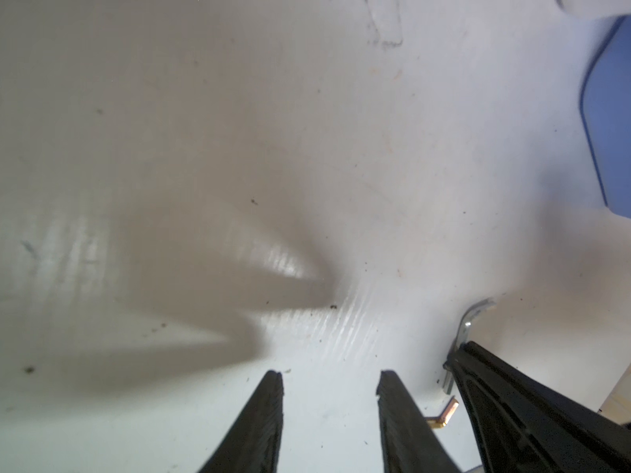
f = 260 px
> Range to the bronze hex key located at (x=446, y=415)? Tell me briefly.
19.2 centimeters.
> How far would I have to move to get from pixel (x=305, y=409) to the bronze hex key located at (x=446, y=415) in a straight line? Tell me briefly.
Somewhere around 13.0 centimeters.
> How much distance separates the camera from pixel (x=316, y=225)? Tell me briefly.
9.5 centimeters.
